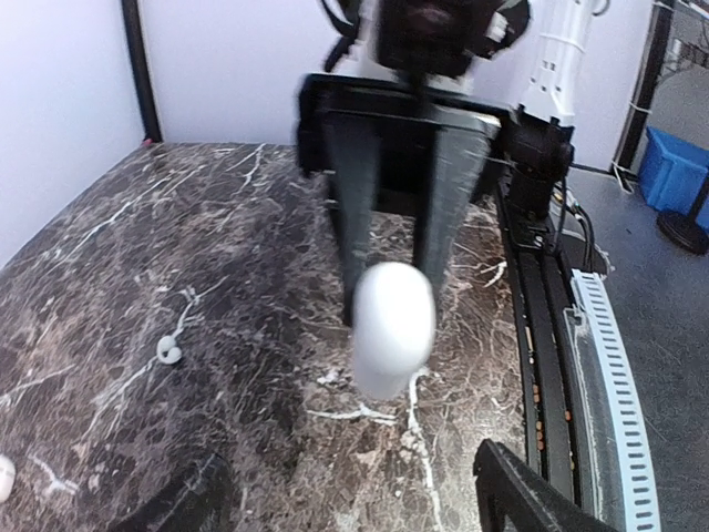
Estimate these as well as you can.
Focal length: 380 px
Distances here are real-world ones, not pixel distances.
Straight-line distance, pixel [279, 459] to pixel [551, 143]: 432 mm.
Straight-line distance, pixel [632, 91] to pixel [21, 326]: 1018 mm.
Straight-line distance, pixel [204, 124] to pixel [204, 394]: 662 mm.
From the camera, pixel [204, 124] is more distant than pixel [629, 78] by 270 mm.
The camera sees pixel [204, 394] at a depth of 299 mm.
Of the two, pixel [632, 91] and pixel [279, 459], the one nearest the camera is pixel [279, 459].
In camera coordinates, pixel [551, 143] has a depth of 389 mm.
